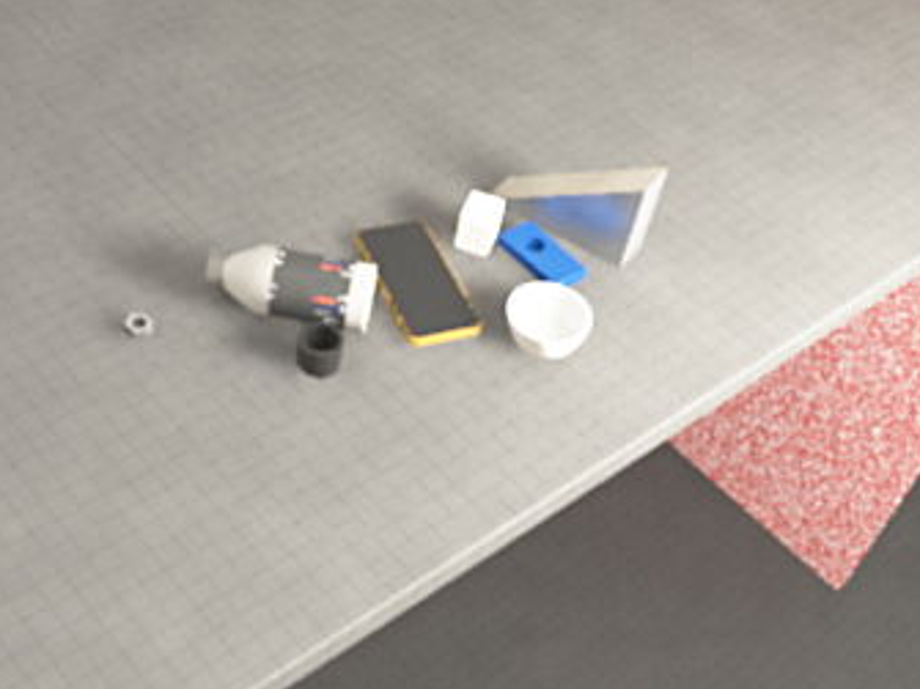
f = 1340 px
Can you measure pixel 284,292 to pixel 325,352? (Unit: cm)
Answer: about 6cm
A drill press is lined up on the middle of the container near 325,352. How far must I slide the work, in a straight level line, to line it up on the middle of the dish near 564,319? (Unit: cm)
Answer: about 20cm
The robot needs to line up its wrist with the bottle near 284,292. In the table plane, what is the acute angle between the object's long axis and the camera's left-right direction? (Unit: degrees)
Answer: about 6 degrees
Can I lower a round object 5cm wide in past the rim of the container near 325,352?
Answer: nope
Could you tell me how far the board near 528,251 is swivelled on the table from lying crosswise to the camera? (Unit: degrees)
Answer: about 49 degrees
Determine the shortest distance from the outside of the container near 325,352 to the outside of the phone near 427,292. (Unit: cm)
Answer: about 6cm
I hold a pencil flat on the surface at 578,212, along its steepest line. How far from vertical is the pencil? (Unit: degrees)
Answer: about 0 degrees
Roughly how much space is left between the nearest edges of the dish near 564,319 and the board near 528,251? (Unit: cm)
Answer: about 2cm
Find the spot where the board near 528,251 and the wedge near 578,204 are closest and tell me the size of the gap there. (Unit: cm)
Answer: about 1cm
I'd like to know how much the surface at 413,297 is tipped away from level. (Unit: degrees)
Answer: about 0 degrees
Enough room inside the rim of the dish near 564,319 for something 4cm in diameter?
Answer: yep
